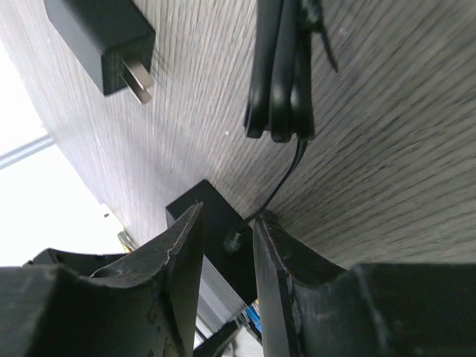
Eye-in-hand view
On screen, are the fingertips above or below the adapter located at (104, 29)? The fingertips appear below the adapter located at (104, 29) in the photo.
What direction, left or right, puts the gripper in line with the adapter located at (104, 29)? The adapter located at (104, 29)? left.
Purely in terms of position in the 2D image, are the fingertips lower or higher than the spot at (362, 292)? In the 2D image, the fingertips appear higher than the spot at (362, 292).
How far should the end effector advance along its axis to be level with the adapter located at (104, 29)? Looks like 1.8 inches.
